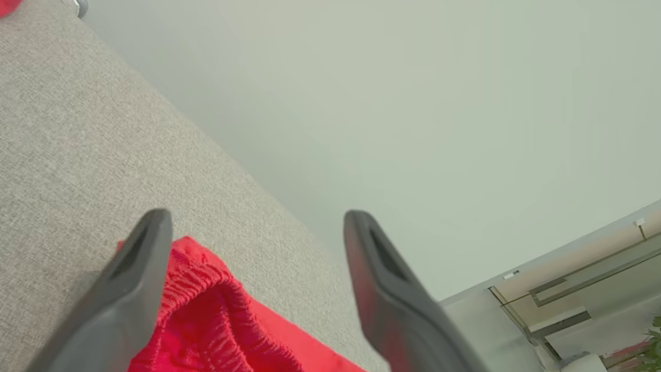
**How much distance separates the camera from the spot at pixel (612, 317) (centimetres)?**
around 385.4cm

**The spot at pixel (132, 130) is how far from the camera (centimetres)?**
around 29.0cm

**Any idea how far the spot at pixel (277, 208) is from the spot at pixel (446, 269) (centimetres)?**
around 60.0cm

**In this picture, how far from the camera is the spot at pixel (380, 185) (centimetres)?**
around 81.4cm

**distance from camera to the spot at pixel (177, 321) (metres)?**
around 0.172m

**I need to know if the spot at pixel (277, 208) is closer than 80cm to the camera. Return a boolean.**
true

